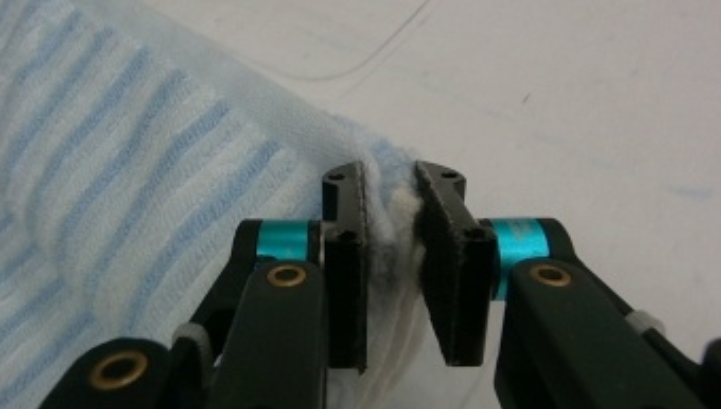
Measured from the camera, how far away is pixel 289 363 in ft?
0.168

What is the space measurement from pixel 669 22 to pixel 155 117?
19.5cm

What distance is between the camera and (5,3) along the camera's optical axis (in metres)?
0.184

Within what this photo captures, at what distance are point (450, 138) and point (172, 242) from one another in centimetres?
9.6

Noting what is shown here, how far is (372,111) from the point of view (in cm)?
16.9

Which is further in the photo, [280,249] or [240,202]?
[240,202]

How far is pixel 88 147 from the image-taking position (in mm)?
160

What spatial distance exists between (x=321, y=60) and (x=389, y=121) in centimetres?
4.3

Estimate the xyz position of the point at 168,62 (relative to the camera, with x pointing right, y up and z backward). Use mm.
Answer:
(-69, 51, -160)

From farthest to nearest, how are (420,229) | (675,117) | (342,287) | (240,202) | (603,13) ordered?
(603,13) → (675,117) → (240,202) → (420,229) → (342,287)

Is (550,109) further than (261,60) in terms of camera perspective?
No

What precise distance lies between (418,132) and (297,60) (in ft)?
0.202

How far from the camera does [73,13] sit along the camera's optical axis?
174 mm

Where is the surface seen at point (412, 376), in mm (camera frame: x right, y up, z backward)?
(13, -42, -115)

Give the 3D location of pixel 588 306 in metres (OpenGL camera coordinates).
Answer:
(0.030, -0.013, -0.063)

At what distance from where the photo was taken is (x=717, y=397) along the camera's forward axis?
5.4 centimetres

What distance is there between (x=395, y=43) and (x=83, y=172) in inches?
5.01

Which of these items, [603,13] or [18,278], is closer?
[18,278]

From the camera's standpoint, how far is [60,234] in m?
0.143

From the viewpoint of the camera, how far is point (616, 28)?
7.05 inches

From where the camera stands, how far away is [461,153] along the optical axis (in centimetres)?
15.7

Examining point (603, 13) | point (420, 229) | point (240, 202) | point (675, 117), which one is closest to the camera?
point (420, 229)

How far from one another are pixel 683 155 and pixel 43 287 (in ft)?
0.663
